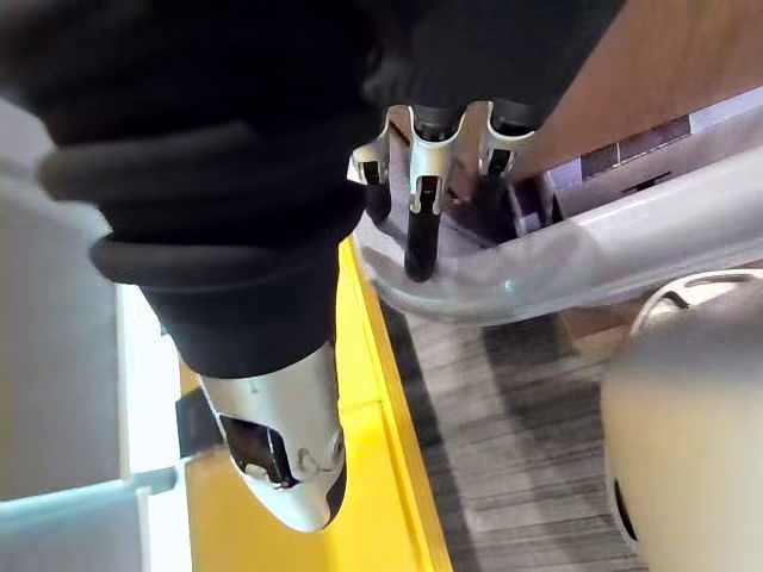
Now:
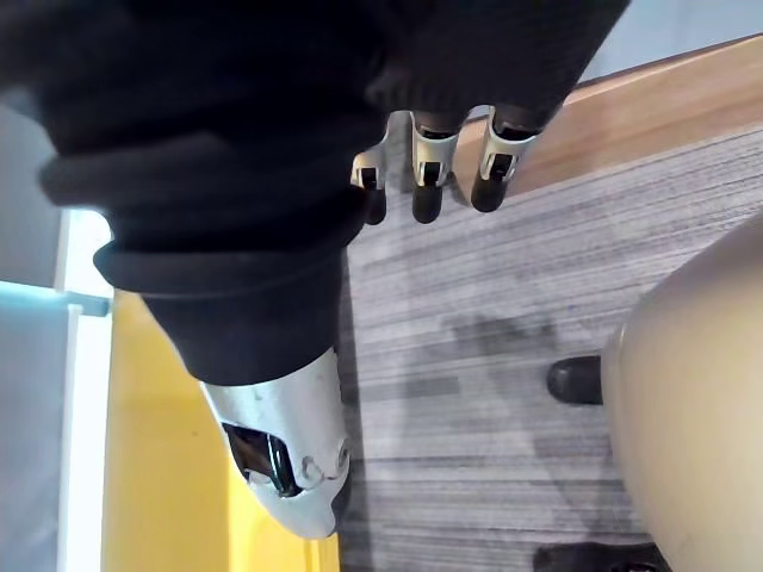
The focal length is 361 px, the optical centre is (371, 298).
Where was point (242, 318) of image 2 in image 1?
on the gripper
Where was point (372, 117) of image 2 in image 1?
on the gripper
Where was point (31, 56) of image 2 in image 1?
on the gripper
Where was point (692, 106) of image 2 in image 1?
out of view
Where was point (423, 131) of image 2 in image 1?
on the gripper
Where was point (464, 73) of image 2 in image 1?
on the gripper
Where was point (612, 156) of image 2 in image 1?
out of view
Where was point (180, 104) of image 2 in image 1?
on the gripper
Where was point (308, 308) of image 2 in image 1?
on the gripper
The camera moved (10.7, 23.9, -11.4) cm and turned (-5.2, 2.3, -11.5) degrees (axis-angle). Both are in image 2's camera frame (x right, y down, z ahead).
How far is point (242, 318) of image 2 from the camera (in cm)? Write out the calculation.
Same point in image 1: it moves with the camera, so can't triangulate
Depth by eye ≈ 6.1 cm
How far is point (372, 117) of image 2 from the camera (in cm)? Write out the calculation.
Same point in image 1: it moves with the camera, so can't triangulate
Depth by eye ≈ 5.8 cm
